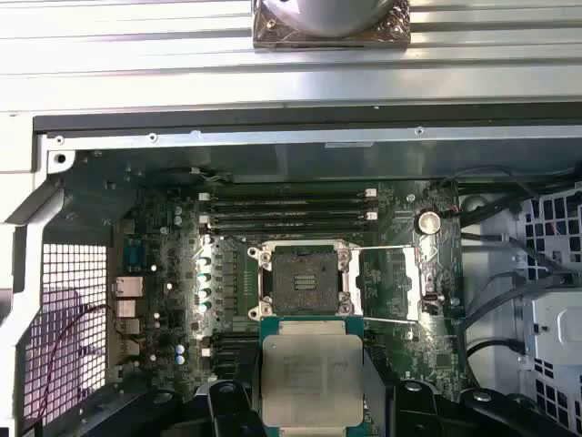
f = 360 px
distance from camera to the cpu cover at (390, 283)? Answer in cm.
Relative to the camera, the cpu cover at (390, 283) sits at a depth of 32.5 centimeters.
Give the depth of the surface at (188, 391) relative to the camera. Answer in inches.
The surface at (188, 391) lies at roughly 12.6 inches from the camera.
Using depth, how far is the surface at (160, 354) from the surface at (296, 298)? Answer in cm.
The surface at (160, 354) and the surface at (296, 298) sit about 13.3 centimeters from each other.
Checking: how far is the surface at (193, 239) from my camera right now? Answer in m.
Looking through the camera, the surface at (193, 239) is about 0.331 meters away.
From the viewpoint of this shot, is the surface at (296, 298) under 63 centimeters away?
Yes.
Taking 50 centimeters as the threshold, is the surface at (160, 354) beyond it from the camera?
No.
